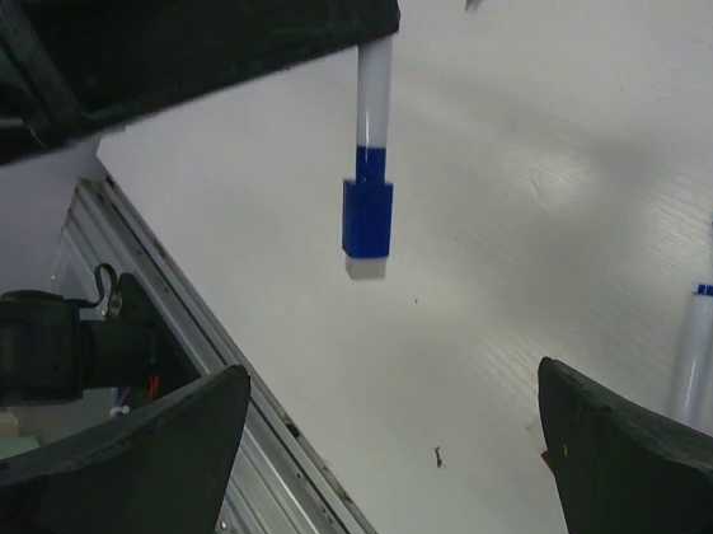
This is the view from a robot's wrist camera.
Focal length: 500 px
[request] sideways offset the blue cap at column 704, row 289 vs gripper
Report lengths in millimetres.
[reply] Right 128 millimetres
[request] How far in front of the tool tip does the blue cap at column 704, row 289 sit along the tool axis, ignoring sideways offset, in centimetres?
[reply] 5.7 centimetres
